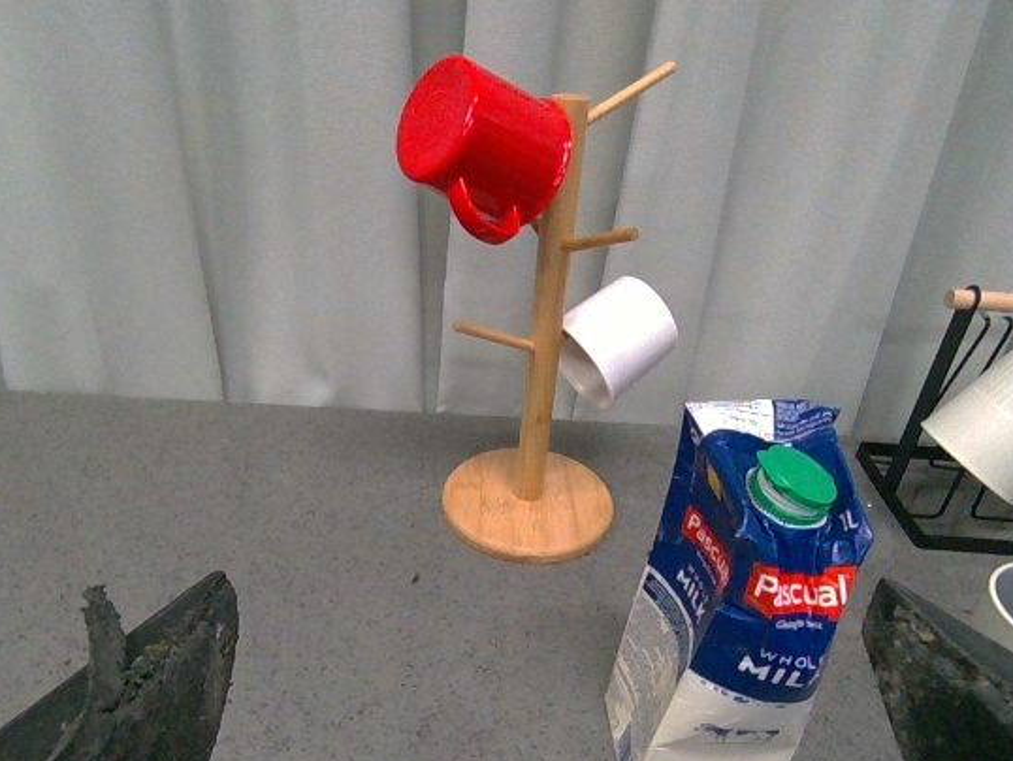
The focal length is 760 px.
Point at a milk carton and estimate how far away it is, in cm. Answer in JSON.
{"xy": [763, 537], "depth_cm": 27.4}
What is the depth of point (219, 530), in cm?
54.2
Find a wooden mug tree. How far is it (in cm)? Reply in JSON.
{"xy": [524, 503], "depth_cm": 57.1}
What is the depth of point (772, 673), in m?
0.292
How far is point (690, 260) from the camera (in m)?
0.611
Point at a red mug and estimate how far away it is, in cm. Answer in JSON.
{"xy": [486, 142], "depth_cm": 37.6}
